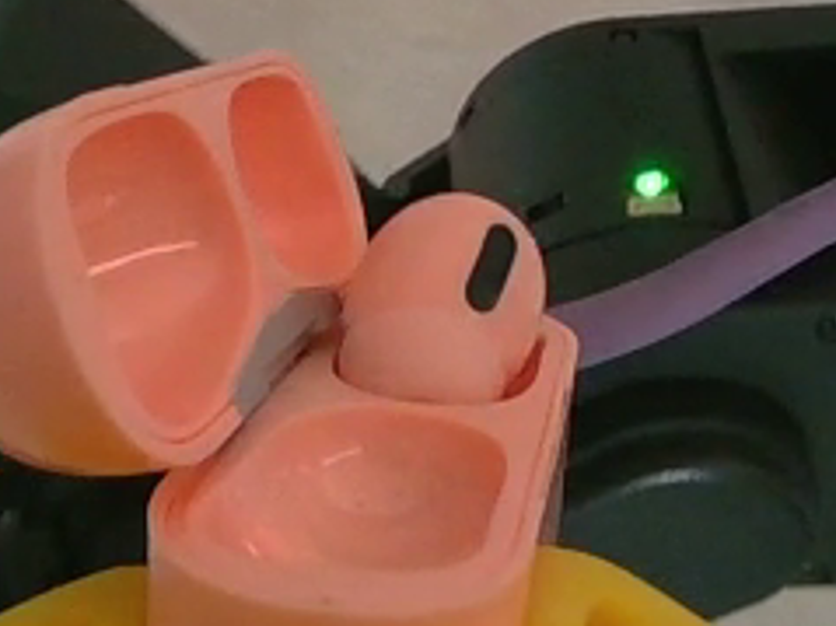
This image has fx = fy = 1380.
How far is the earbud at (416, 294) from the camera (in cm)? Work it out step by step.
Physical size ~ 1.5 cm
Endpoints: (348, 286), (539, 309)
Size in the image = sqrt((539 - 348)**2 + (309 - 286)**2) = 192 px
Distance from the camera = focal length * physical size / size in the image = 1380 * 1.5 / 192 = 10.8 cm
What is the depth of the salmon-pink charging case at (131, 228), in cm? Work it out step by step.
Physical size ~ 2.2 cm
Endpoints: (99, 91), (186, 463)
Size in the image = sqrt((186 - 99)**2 + (463 - 91)**2) = 382 px
Distance from the camera = focal length * physical size / size in the image = 1380 * 2.2 / 382 = 7.9 cm
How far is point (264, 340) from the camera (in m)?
0.093
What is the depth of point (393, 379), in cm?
9.6
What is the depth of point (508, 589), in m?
0.069
